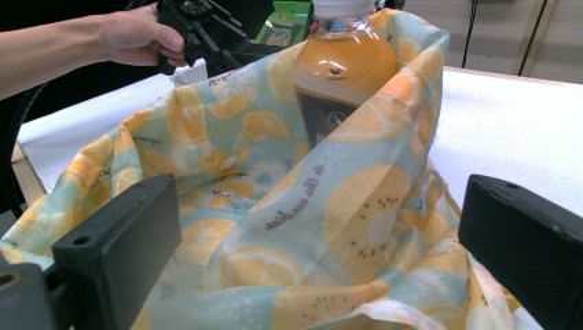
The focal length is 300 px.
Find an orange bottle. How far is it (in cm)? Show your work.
Position in the image: (347, 65)
Opposite edges: (295, 79), (393, 52)
Span in pixels = √((393 − 295)² + (79 − 52)²) = 102 px
Physical span ≈ 5.3 cm
Distance = focal length × physical span ÷ span in pixels = 300 × 5.3 ÷ 102 = 15.6 cm
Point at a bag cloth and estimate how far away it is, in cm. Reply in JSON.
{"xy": [321, 248], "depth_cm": 11.1}
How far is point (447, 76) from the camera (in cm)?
42.4
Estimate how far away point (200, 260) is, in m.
0.21
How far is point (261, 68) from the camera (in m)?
0.22
